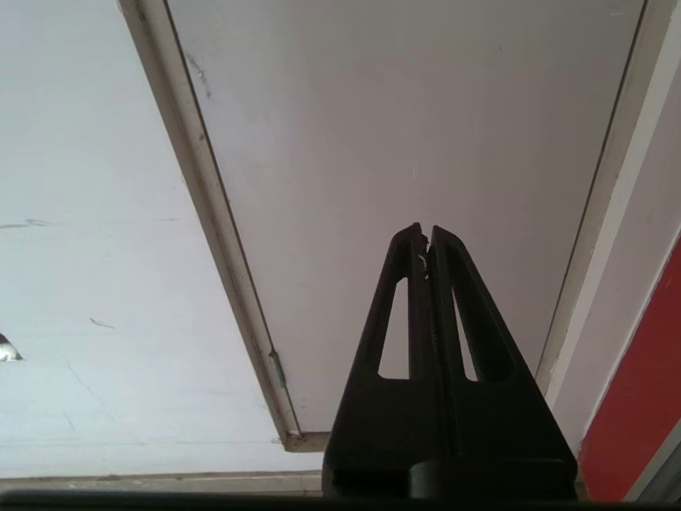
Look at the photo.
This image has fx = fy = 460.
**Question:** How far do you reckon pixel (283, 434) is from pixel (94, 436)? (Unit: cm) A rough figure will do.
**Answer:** 41cm

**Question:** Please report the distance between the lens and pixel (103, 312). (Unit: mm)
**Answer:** 787mm

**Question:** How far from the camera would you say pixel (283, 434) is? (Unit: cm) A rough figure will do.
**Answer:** 104cm

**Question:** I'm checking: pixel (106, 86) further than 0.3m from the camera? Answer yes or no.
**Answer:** yes

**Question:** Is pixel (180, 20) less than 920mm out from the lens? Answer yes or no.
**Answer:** yes

